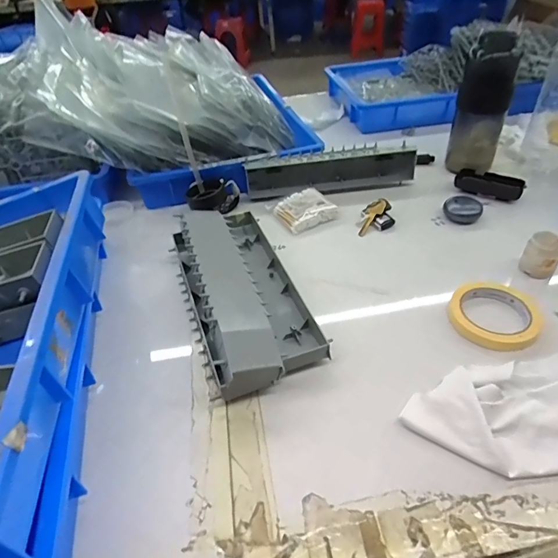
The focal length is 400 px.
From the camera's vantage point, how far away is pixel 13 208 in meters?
0.55

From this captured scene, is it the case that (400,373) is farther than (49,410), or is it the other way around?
(400,373)

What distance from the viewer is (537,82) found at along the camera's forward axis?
0.98 m

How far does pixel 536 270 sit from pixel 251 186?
475 mm

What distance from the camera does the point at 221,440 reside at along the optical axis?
40.5 cm

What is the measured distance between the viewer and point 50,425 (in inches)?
12.94

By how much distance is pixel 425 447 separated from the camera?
0.40 meters

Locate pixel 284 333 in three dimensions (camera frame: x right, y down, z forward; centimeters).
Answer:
(0.7, 6.7, 49.9)

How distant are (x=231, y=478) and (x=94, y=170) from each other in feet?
2.06

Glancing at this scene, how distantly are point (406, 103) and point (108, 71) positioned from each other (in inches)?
25.67

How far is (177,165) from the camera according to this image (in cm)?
73.2

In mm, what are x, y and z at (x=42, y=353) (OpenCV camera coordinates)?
(-183, 58, 313)

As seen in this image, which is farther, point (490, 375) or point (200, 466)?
point (490, 375)

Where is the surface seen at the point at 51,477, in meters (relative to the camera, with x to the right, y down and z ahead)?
(-0.176, 0.153, 0.311)

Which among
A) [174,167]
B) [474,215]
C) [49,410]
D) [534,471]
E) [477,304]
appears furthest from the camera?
[174,167]

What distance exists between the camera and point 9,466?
0.790 feet

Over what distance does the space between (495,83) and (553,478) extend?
0.58m

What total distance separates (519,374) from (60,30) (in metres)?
0.93

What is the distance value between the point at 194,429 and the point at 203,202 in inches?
15.53

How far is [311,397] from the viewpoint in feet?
1.45

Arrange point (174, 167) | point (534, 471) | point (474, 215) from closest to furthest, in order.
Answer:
point (534, 471) → point (474, 215) → point (174, 167)

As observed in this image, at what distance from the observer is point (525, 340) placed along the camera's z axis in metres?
0.46

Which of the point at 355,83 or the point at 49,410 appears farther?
the point at 355,83
